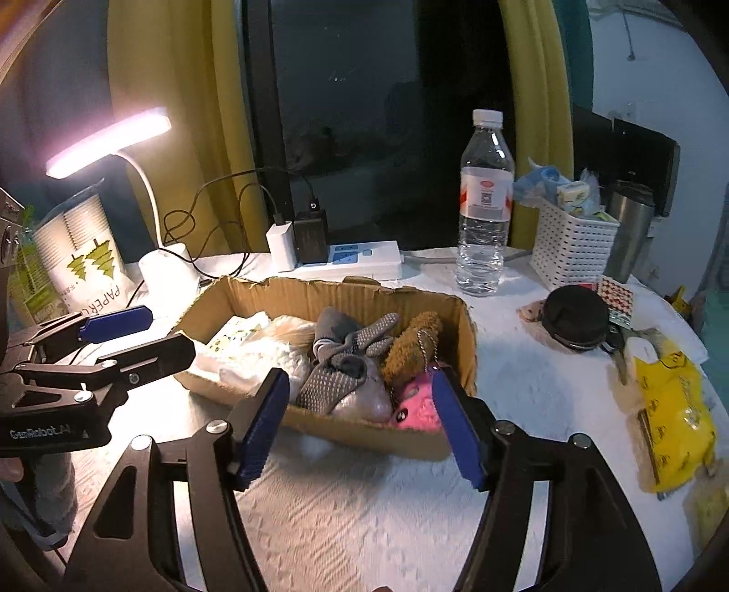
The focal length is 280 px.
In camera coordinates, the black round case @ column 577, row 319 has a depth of 0.226 meters.
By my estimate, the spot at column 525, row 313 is 0.290 meters from the camera.
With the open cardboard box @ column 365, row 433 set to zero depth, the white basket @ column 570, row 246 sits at 0.118 meters.
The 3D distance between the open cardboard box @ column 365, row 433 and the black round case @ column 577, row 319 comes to 0.241 meters.
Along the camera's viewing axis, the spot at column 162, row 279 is 0.356 meters out.
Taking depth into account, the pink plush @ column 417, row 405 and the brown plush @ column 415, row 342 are 0.046 meters apart.
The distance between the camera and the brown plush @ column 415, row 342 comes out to 0.197 meters.
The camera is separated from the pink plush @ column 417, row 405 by 0.181 meters.
